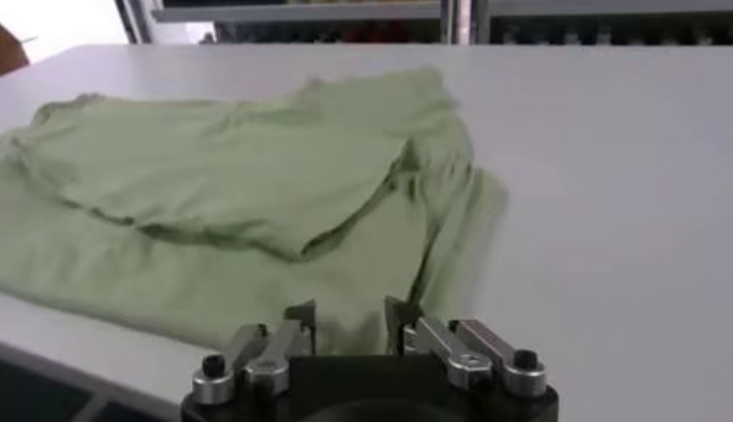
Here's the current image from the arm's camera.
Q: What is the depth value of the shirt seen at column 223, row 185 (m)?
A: approx. 0.411 m
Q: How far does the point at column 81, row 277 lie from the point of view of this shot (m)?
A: approx. 0.341 m
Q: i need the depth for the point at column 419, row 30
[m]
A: approx. 1.354 m
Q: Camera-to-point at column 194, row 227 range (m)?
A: approx. 0.364 m
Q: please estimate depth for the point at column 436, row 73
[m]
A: approx. 0.574 m
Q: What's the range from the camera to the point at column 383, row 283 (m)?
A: approx. 0.307 m
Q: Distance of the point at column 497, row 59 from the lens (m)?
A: approx. 0.601 m
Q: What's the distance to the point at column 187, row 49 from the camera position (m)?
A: approx. 0.774 m
